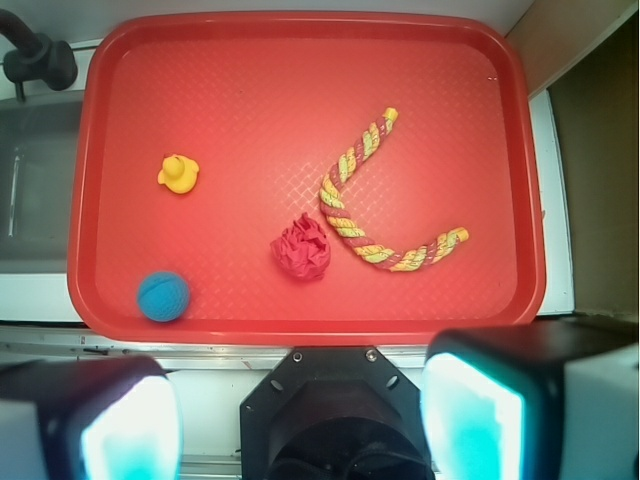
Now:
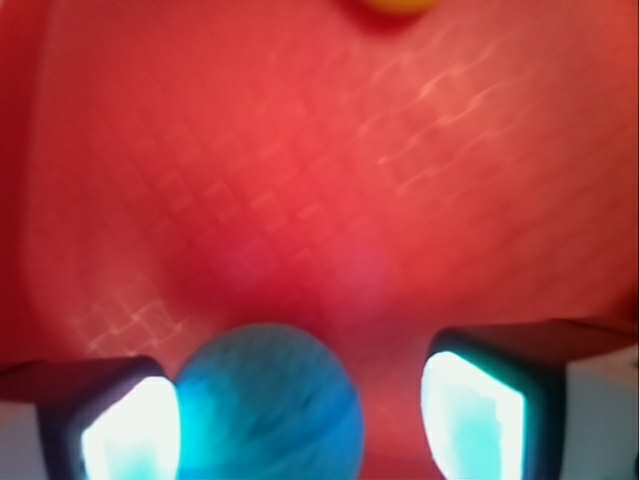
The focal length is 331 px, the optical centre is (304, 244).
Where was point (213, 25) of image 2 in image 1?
[137, 202]
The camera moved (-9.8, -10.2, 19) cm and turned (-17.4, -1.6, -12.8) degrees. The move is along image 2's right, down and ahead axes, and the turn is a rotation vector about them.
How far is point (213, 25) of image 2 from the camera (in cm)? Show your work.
Same point in image 1: (137, 202)
Lens distortion: too large to triangulate
Depth by eye ≈ 7.4 cm
